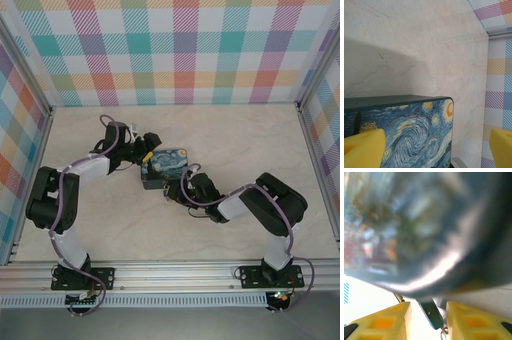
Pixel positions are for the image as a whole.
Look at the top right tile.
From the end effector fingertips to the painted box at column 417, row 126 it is 0.049 metres.
